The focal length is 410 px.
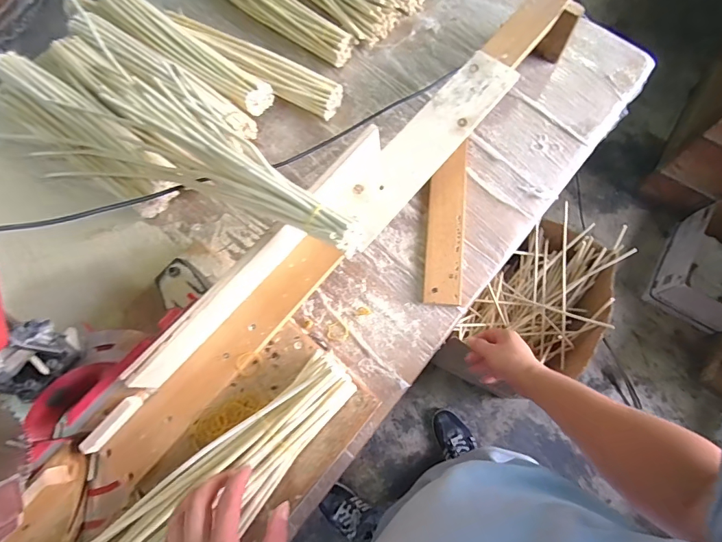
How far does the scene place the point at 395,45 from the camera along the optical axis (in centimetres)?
78.9

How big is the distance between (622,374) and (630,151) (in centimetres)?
82.8

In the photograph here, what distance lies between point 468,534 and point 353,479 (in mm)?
1034

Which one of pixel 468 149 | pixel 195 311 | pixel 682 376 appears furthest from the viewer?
pixel 682 376

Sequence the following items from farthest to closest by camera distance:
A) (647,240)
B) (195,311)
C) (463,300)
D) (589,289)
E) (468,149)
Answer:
(647,240)
(589,289)
(468,149)
(463,300)
(195,311)

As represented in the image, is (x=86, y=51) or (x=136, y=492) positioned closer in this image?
(x=136, y=492)

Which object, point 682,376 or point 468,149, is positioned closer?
point 468,149

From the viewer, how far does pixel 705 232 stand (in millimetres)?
1297

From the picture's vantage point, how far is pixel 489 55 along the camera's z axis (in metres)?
0.615

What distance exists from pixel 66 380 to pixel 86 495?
5.62 inches

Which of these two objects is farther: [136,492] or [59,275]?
[59,275]

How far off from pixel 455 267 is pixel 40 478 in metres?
0.582

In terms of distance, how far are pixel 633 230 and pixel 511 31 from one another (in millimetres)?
1131

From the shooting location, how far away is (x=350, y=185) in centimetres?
57.1

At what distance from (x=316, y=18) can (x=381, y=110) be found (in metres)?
0.203

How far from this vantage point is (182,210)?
74.6 cm

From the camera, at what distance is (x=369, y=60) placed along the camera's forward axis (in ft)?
2.591

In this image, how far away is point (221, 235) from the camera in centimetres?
72.4

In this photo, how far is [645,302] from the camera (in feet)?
4.441

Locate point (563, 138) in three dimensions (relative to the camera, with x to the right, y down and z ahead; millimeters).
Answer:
(366, -238, 716)

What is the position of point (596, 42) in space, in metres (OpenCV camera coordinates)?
(0.458, -0.441, 0.764)

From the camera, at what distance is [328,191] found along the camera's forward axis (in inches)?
22.29

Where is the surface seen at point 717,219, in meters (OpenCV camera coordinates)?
(1.154, -0.168, 1.250)
